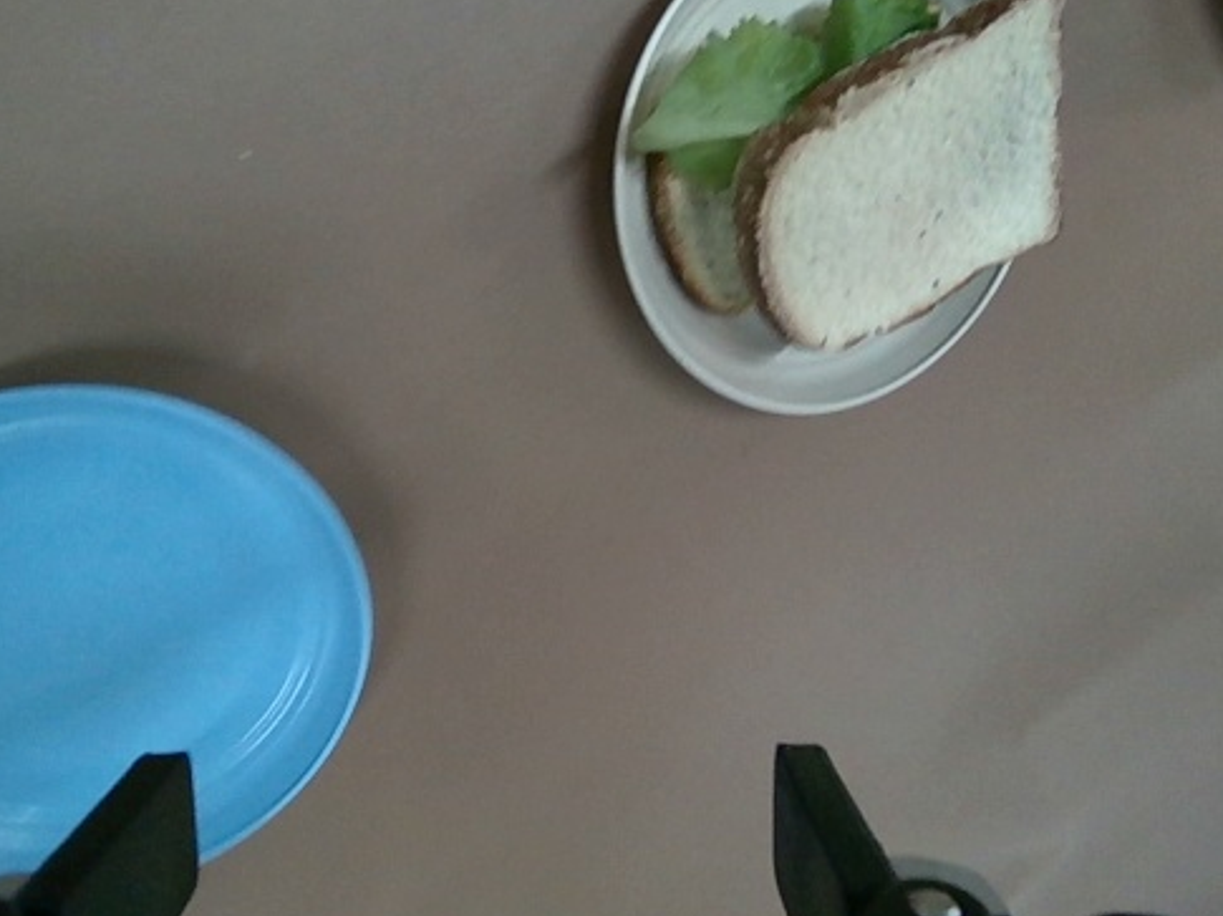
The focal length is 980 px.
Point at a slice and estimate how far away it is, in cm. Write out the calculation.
Location: (911, 172)
Endpoints: (744, 267), (1057, 98)
Size in the image = √((1057 - 744)² + (267 - 98)²) = 356 px
Physical size ≈ 13.4 cm
Depth = focal length × physical size / size in the image = 980 × 13.4 / 356 = 36.9 cm
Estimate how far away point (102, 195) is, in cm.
31.6
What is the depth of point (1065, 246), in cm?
46.7
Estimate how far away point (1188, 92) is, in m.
0.466
